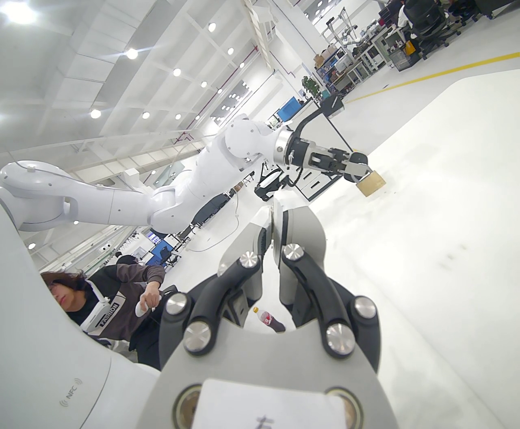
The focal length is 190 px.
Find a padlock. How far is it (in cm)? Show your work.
Position in the image: (369, 183)
Endpoints: (361, 191), (380, 176)
Size in pixels = √((380 − 361)² + (191 − 176)²) = 24 px
True size ≈ 4.7 cm
Distance = focal length × true size ÷ size in pixels = 190 × 4.7 ÷ 24 = 37.2 cm
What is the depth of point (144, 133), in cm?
520.0
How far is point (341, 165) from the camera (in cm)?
35.8
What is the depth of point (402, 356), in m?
0.180
